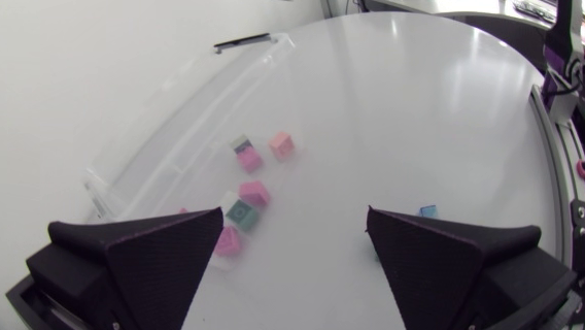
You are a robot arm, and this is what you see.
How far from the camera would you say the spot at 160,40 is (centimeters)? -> 51.7 centimeters.
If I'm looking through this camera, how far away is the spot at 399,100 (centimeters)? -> 38.2 centimeters.
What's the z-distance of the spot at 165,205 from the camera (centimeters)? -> 15.0 centimeters.
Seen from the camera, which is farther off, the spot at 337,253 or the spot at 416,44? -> The spot at 416,44.
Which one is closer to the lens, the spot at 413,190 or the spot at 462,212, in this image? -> The spot at 462,212.
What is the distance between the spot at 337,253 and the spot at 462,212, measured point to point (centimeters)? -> 16.3 centimeters.
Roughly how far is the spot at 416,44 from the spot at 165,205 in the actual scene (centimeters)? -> 65.6 centimeters.
